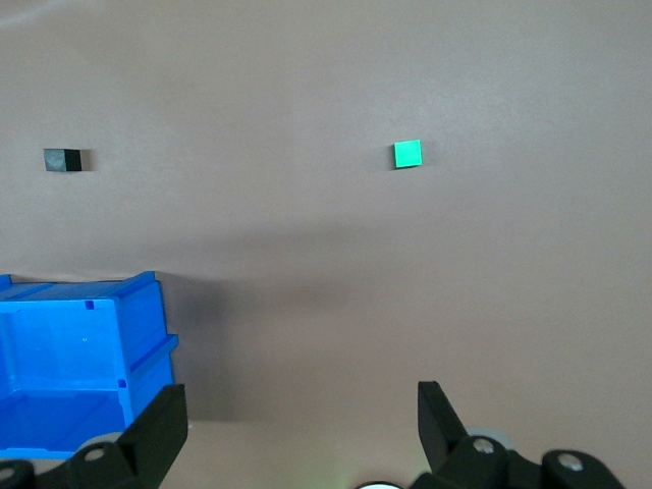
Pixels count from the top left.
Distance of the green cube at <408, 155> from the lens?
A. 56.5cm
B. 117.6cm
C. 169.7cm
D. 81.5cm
A. 56.5cm
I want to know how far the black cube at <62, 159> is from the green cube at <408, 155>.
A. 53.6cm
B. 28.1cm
A. 53.6cm
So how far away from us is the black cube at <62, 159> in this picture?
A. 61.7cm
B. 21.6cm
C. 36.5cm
A. 61.7cm
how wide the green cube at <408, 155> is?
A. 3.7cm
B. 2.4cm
A. 3.7cm
